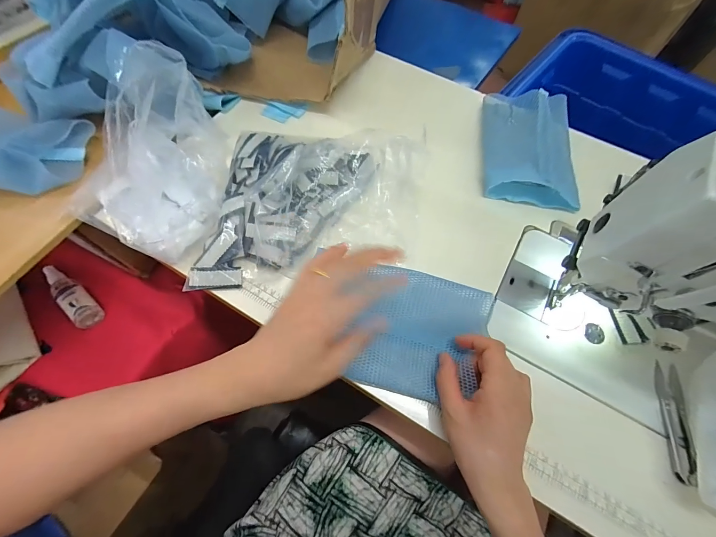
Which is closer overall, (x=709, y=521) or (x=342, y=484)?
(x=709, y=521)

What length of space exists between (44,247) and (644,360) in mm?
711

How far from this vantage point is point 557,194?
0.418m

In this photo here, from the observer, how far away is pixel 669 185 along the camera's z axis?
0.215 metres

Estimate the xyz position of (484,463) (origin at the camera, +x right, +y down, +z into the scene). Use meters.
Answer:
(0.106, 0.163, 0.262)

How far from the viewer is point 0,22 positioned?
573 mm

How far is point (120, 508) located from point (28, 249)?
375 mm

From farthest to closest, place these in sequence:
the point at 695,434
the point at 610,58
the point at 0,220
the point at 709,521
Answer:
the point at 610,58, the point at 0,220, the point at 695,434, the point at 709,521

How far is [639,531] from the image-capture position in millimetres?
286

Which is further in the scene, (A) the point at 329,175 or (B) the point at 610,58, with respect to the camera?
(B) the point at 610,58

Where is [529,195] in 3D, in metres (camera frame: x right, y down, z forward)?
(0.238, -0.101, 0.434)

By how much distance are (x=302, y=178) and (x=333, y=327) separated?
0.802ft

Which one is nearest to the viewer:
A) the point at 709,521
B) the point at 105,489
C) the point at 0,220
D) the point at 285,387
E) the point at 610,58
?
the point at 285,387

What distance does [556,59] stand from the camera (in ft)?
2.720

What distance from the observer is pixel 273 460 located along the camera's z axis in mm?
561

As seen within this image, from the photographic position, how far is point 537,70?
0.799m

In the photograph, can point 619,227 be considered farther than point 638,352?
No

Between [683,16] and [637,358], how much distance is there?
1.547 meters

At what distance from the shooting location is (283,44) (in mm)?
565

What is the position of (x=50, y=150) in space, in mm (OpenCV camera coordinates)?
(-420, -161, 428)

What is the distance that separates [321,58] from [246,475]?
0.736 metres

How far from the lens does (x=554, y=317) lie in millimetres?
370

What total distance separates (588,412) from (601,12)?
4.975ft
